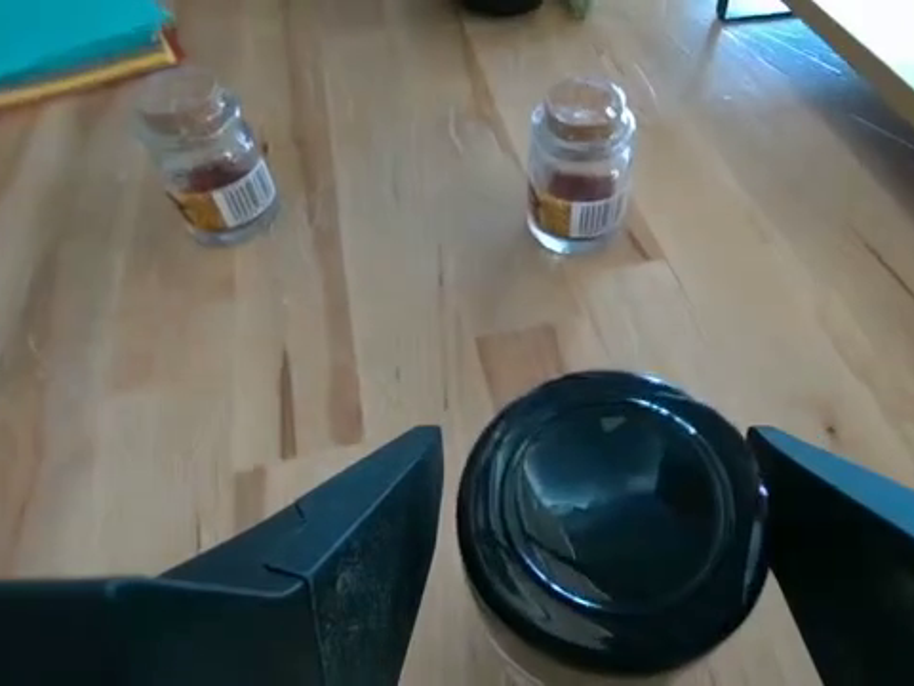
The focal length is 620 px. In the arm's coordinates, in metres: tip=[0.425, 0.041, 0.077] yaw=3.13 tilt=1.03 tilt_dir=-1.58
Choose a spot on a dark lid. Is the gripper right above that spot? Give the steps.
Dark lid: at (610, 513)
Spot straight below the gripper: (601, 450)
Error right in the picture ≈ -0.001 m
Error up in the picture ≈ -0.019 m
Picture right, in the arm's axes = (cos(yaw), sin(yaw)) = (cos(3.13), sin(3.13)) = (-1.000, 0.012)
Picture up, in the arm's axes = (-sin(yaw), cos(yaw)) = (-0.012, -1.000)
Move = error right * picture right + error up * picture up = -0.001 * (-1.000, 0.012) + (-0.019) * (-0.012, -1.000) = (0.001, 0.019) m
Target = tip + move = (0.425, 0.041) + (0.001, 0.019) = (0.426, 0.060) m
Length of the move = sqrt(0.001^2 + 0.019^2) = 0.019 m
Lined up (within 0.02 m)? 0.019 < 0.02, so yes
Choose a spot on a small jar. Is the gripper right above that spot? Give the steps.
Small jar: at (585, 124)
Spot straight below the gripper: (601, 450)
Error right in the picture ≈ 0.005 m, after correcting for the viewing angle (in raw pixels, the point is left of the landing spot)
Error up in the picture ≈ 0.145 m
Picture right, in the arm's axes = (cos(yaw), sin(yaw)) = (cos(3.13), sin(3.13)) = (-1.000, 0.012)
Picture up, in the arm's axes = (-sin(yaw), cos(yaw)) = (-0.012, -1.000)
Move = error right * picture right + error up * picture up = 0.005 * (-1.000, 0.012) + 0.145 * (-0.012, -1.000) = (-0.007, -0.145) m
Target = tip + move = (0.425, 0.041) + (-0.007, -0.145) = (0.418, -0.104) m
Length of the move = sqrt((-0.007)^2 + (-0.145)^2) = 0.145 m
Lined up (within 0.02 m)? 0.145 >= 0.02, so no
